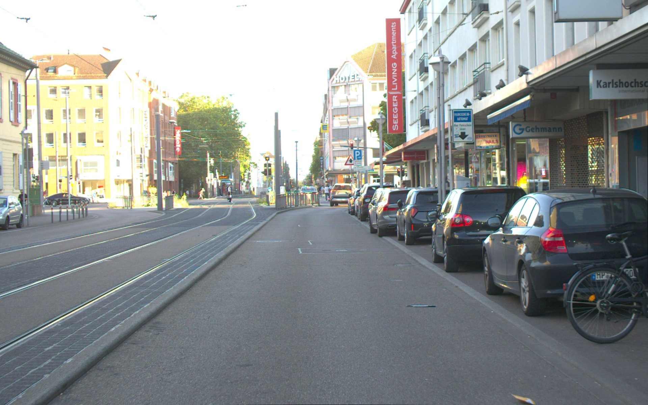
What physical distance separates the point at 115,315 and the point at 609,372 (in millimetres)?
6019

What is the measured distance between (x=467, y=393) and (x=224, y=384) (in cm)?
188

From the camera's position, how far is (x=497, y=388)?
8860 mm

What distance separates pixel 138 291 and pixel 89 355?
6.50 meters

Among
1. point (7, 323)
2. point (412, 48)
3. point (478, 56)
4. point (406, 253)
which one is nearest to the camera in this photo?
point (7, 323)

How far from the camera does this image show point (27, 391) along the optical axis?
8.21 metres

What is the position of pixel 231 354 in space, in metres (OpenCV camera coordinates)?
(-0.83, 1.43, 10.64)

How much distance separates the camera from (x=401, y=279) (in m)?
19.3

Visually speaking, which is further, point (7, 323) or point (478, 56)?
point (478, 56)

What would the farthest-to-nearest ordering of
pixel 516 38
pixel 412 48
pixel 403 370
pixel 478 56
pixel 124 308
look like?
1. pixel 412 48
2. pixel 478 56
3. pixel 516 38
4. pixel 124 308
5. pixel 403 370

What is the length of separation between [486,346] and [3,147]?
53.0m

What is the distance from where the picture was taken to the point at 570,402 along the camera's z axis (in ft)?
27.4

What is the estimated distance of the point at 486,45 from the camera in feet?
146

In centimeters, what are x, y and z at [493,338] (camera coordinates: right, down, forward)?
(176, 142, 1184)

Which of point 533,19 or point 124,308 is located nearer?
point 124,308

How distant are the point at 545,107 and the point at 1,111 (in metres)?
38.6

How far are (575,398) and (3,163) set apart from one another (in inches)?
2190

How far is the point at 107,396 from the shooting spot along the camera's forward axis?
27.9ft

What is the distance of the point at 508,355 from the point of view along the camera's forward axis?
34.7 ft

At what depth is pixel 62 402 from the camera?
26.7 feet

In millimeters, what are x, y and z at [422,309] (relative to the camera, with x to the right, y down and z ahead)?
(1262, 1394, 14589)

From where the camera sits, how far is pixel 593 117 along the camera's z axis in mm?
26257
